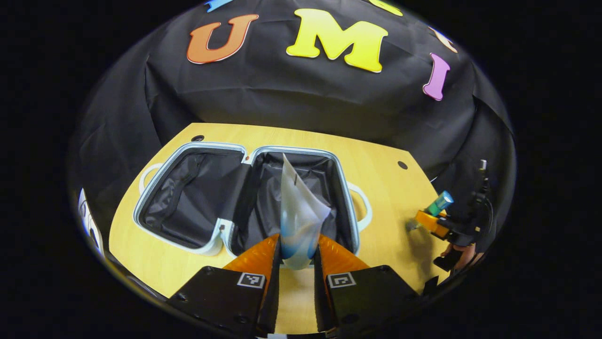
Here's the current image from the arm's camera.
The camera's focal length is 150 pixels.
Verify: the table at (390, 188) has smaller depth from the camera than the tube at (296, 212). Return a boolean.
False

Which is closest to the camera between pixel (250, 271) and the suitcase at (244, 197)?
Pixel (250, 271)

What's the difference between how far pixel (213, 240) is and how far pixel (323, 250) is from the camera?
~6.5 cm

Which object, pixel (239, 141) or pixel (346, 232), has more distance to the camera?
Pixel (239, 141)

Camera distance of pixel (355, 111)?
~50.3 cm

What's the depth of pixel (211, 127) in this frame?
~52.9 cm

